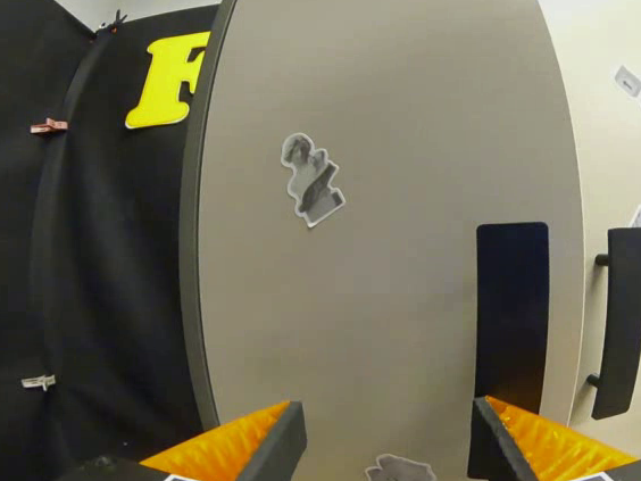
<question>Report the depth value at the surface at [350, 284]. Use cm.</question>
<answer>21.8 cm</answer>
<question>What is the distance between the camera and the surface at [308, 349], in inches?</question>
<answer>9.1 in</answer>
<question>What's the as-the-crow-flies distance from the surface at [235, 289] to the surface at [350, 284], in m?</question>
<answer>0.089 m</answer>
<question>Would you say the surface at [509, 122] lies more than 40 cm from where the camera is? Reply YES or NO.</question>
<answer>NO</answer>
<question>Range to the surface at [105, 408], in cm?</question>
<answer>73.9 cm</answer>
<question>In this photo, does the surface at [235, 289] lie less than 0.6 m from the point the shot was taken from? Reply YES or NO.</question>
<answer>YES</answer>
